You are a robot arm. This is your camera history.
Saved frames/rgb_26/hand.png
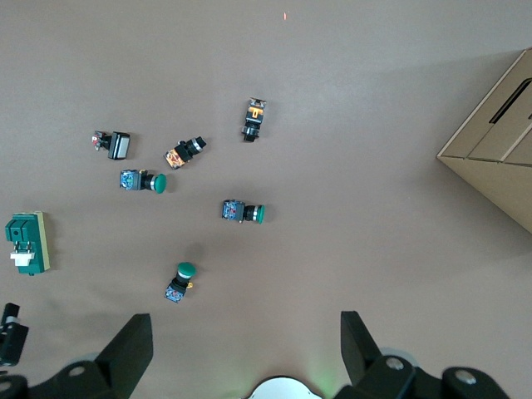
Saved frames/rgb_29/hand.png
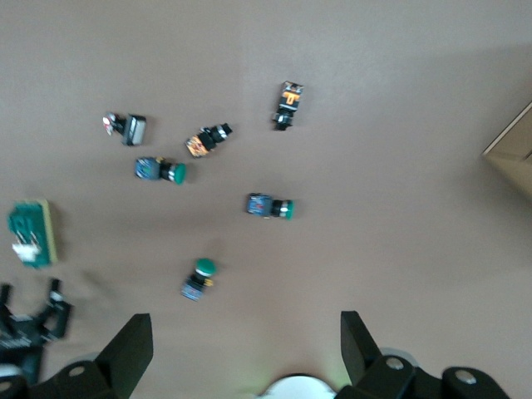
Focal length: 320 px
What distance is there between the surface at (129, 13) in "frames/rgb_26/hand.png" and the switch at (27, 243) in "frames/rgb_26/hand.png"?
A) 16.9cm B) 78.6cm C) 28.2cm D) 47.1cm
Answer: D
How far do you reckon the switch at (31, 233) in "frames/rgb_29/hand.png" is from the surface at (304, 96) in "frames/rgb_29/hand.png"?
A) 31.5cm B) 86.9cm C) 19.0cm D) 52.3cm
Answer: D
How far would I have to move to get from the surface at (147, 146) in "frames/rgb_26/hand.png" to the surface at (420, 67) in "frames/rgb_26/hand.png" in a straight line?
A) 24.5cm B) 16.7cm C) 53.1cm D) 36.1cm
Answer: C
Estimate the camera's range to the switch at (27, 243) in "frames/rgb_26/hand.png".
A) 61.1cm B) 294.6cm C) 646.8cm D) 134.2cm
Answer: A
